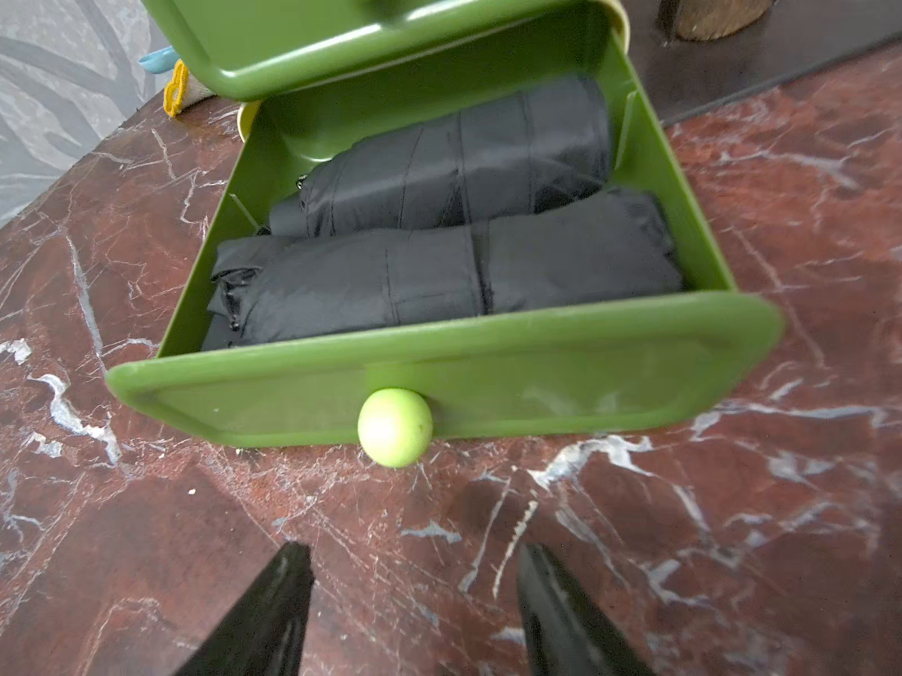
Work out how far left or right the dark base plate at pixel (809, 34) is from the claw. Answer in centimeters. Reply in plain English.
It comes to 21.8cm right.
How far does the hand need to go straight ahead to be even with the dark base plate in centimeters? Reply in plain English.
That'd be 19.7cm.
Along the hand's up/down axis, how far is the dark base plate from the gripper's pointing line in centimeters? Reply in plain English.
13.6cm up.
